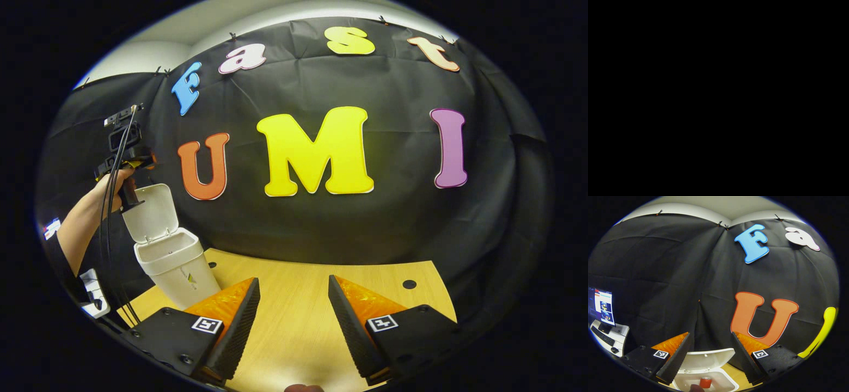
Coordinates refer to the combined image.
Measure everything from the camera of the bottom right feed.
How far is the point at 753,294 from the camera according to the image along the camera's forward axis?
38.8cm

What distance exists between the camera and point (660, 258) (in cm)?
43.4

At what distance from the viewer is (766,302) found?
1.123 ft

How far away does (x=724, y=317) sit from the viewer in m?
0.467

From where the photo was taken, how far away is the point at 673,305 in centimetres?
51.9

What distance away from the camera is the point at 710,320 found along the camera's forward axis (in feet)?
1.687

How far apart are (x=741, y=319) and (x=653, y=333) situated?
26.31 inches

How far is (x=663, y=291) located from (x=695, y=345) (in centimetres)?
52.8

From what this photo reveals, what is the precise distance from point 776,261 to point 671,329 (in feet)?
2.680

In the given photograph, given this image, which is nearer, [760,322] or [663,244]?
[760,322]

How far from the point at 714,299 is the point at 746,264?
0.994 feet

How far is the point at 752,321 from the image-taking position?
0.366m

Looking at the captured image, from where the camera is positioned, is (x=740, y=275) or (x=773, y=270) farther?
(x=740, y=275)

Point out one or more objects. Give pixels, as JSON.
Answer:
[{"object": "lid", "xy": [706, 361]}, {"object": "bin", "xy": [722, 384]}, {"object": "keyboard", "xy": [602, 336]}, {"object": "red pop can", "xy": [705, 383]}, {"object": "monitor", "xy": [600, 305]}]

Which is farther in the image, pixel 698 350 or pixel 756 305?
pixel 698 350

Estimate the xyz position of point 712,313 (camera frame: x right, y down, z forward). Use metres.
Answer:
(-0.033, 0.135, 0.511)

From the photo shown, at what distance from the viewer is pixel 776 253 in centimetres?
32.7

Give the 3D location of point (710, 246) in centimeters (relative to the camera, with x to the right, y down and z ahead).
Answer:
(-5.3, -40.1, 56.4)
